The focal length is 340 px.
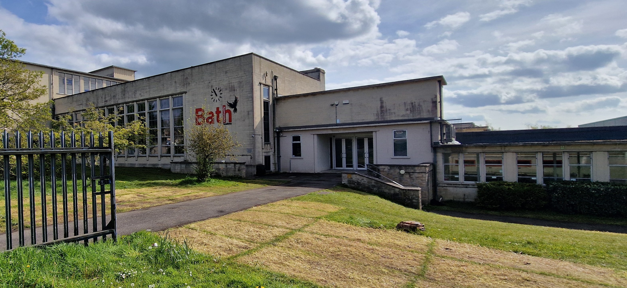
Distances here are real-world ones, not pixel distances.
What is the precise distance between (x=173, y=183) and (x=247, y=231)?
419 inches

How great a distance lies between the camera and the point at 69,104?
3170cm

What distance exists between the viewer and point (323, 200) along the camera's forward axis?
10.7 metres

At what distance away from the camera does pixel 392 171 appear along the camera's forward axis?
15.9 metres

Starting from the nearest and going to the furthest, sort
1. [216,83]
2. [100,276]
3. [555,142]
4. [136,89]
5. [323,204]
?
[100,276], [323,204], [555,142], [216,83], [136,89]

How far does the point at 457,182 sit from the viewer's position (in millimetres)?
16594

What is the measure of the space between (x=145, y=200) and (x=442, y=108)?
590 inches

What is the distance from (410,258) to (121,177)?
59.7ft

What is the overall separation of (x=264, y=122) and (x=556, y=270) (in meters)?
18.0

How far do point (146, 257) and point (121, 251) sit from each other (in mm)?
435

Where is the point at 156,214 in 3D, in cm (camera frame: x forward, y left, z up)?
(820, 384, -172)

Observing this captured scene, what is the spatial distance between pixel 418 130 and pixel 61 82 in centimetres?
3412

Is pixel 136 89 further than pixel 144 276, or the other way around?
pixel 136 89

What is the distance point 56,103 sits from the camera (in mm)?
32688

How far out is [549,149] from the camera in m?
15.1

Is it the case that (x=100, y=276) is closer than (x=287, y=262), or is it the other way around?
(x=100, y=276)

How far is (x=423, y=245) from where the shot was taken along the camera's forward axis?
5.95 m

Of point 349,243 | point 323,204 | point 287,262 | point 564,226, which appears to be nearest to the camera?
point 287,262

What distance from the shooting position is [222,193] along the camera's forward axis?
41.4 ft

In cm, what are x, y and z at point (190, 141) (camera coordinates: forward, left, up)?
(1623, 592, 11)

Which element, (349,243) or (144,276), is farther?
(349,243)

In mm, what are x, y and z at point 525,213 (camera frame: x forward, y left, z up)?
(14055, -8857, -2895)

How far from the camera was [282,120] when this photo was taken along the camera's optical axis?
22.0 m
